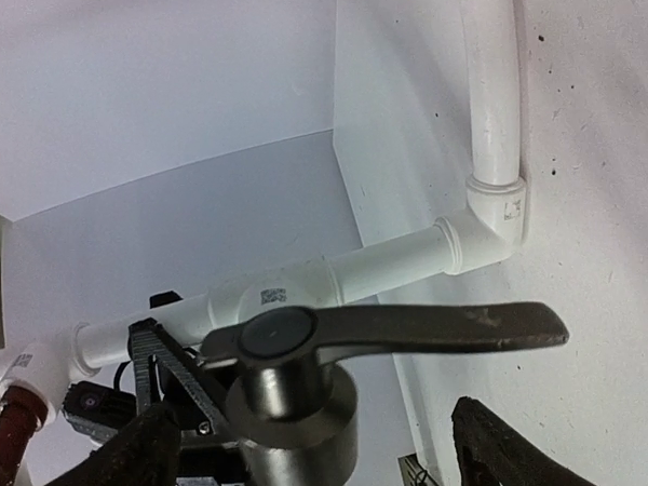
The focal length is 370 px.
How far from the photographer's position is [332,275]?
183 mm

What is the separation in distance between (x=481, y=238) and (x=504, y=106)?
2.81 inches

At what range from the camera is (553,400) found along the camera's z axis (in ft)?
0.603

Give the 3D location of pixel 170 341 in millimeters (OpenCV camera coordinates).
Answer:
(-75, 48, 167)

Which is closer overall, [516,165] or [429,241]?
[516,165]

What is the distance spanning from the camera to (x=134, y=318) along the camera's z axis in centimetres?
17.7

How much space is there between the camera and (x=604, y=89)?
106mm

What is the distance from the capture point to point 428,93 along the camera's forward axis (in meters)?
0.270

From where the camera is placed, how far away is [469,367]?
31.8 cm

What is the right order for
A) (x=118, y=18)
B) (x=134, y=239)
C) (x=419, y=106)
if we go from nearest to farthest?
(x=419, y=106)
(x=118, y=18)
(x=134, y=239)

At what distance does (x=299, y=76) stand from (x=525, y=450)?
0.702 m

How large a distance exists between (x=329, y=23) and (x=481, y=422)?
2.012 feet

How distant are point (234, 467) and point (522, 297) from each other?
0.194 metres

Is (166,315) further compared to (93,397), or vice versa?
(93,397)

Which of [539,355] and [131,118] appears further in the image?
[131,118]

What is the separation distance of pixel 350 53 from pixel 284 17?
142mm

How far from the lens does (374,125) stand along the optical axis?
45.2cm

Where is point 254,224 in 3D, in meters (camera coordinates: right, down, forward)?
(-0.153, -0.042, 0.811)

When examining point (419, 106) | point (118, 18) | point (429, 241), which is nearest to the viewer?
point (429, 241)

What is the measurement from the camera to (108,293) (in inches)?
29.99

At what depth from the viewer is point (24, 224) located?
2.670 ft

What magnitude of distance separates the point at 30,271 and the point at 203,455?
3.070 feet

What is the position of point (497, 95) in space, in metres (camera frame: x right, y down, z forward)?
(0.081, -0.068, 0.152)
